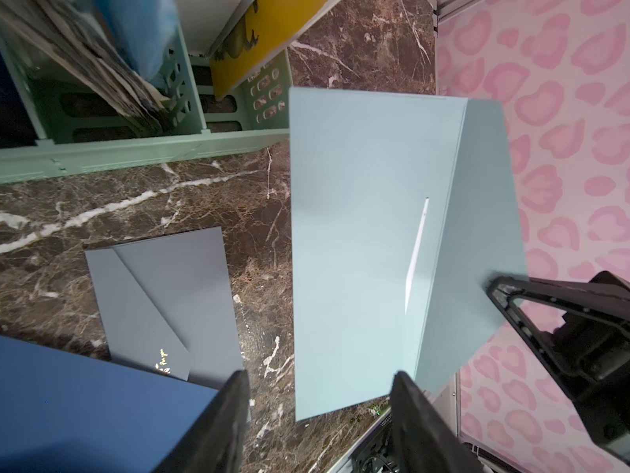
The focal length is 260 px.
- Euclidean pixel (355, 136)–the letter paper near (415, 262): 9.3 centimetres
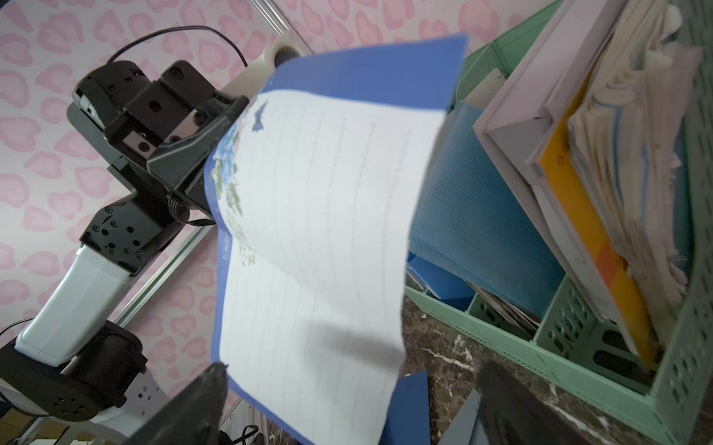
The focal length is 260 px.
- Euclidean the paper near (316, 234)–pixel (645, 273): 26.2 centimetres
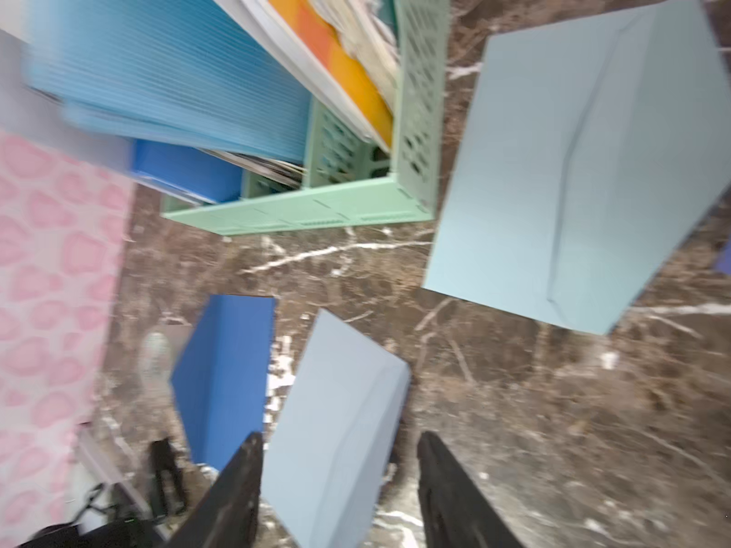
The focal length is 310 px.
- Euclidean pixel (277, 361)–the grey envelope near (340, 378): 9.4 centimetres
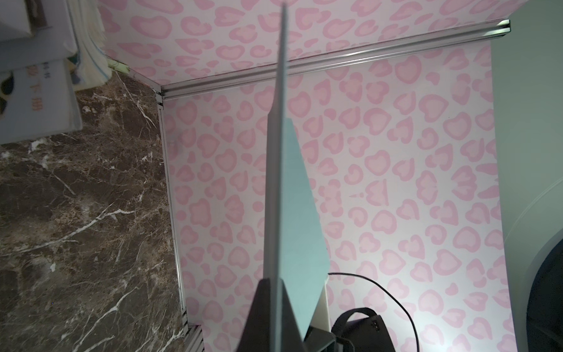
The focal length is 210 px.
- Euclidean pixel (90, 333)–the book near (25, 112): 41.7 centimetres
